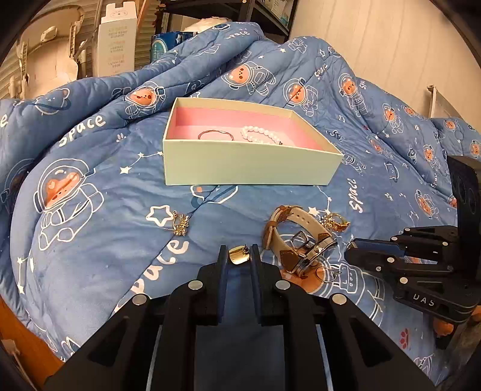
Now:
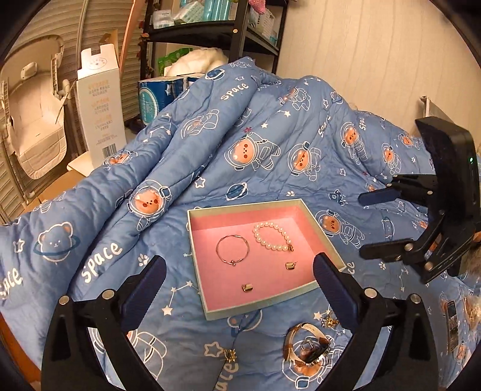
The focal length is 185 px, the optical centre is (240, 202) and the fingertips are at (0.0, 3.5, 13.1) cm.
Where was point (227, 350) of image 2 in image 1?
[179, 219]
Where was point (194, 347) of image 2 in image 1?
[136, 207]
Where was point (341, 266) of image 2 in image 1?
[338, 156]
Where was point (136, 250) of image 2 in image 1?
[118, 130]
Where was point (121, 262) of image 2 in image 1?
[100, 133]
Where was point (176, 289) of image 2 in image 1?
[144, 156]
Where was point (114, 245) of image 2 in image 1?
[99, 117]
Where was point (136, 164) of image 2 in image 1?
[139, 72]
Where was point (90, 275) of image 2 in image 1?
[65, 140]
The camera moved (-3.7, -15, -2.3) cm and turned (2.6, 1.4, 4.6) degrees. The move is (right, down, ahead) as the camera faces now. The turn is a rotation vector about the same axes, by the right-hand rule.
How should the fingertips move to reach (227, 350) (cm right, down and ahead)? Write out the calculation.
In image 1: (179, 219)
Lens distortion: too large to triangulate
Depth: about 16.4 cm
Right of the camera: about -1.5 cm
Down from the camera: about 17.3 cm
Offset = (right, down, depth) - fingertips = (-1.5, 17.3, 16.4) - (0.0, 3.5, 13.1) = (-1.5, 13.8, 3.3) cm
Between the fingers? no
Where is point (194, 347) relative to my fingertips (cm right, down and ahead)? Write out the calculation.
In image 1: (136, 207)
Lens distortion: too large to triangulate
Depth: about 15.9 cm
Right of the camera: about -5.3 cm
Down from the camera: about 16.7 cm
Offset = (right, down, depth) - fingertips = (-5.3, 16.7, 15.9) - (0.0, 3.5, 13.1) = (-5.3, 13.2, 2.8) cm
Between the fingers? no
